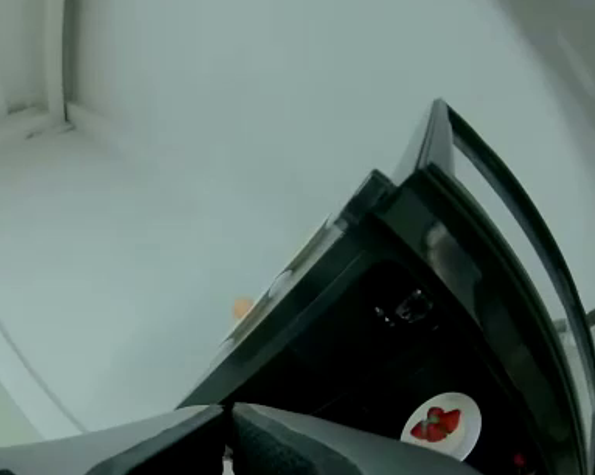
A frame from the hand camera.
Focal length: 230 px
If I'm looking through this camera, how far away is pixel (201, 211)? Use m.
1.078 metres
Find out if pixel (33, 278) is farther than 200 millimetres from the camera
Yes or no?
yes
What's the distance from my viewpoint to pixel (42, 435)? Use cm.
23.0 centimetres
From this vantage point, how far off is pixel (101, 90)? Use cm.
92.5 centimetres
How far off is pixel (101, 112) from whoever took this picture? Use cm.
99.0 centimetres
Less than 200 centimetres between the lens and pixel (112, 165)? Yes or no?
yes
